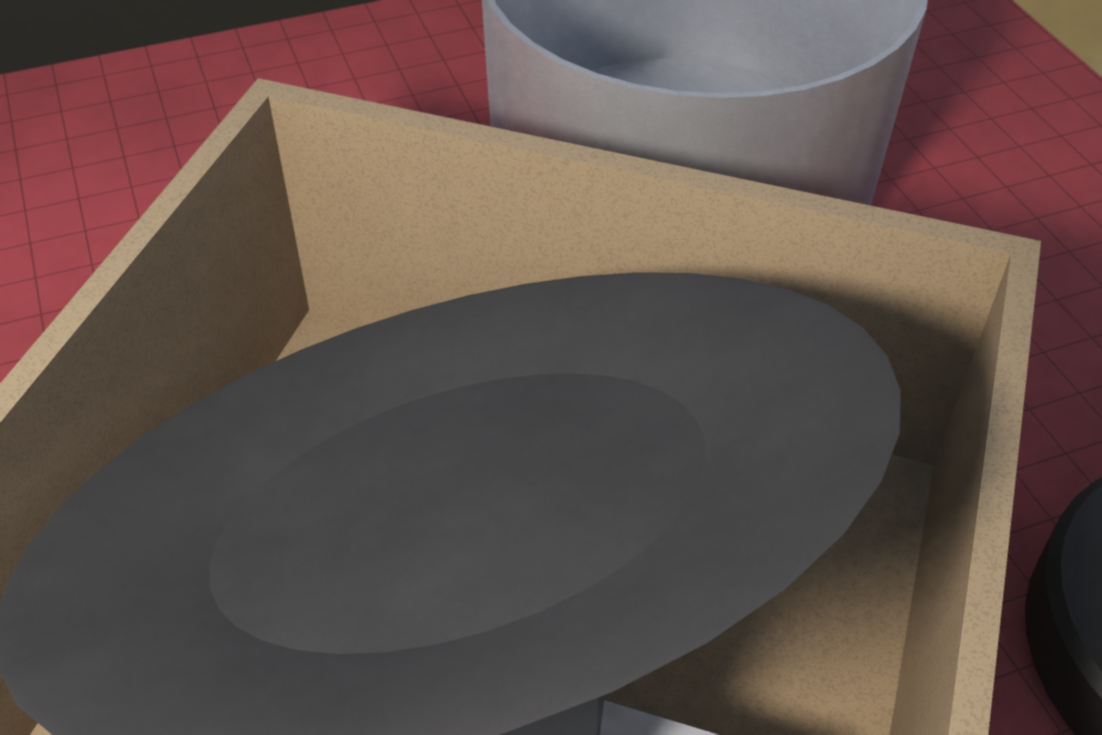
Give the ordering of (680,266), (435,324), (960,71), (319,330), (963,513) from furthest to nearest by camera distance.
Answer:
1. (960,71)
2. (319,330)
3. (680,266)
4. (435,324)
5. (963,513)

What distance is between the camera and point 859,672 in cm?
45.6

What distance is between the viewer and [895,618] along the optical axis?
47.1 centimetres

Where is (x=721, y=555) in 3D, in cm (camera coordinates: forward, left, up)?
(28.6, -3.8, -4.2)

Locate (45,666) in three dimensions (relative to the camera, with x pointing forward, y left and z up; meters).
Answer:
(0.307, 0.122, -0.072)

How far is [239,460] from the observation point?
0.41 metres

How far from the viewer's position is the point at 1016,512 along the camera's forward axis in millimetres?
508

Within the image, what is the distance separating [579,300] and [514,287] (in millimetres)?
32

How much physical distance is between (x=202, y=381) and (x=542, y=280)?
14.1 centimetres

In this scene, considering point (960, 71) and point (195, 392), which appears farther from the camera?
point (960, 71)

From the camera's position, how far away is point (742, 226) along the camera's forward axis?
1.521 ft

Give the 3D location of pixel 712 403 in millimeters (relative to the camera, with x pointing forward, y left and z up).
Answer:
(367, -47, -10)

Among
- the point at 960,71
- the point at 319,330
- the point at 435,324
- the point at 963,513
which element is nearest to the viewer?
the point at 963,513

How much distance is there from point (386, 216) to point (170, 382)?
11.1cm

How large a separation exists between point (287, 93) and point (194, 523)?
194mm

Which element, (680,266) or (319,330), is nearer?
(680,266)

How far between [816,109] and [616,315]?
0.15 meters

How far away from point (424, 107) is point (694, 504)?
42.2cm

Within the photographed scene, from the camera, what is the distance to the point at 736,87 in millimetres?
697

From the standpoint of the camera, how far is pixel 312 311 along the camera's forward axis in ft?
1.90

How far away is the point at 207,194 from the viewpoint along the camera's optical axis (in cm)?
46.6

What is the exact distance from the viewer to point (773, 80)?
701mm
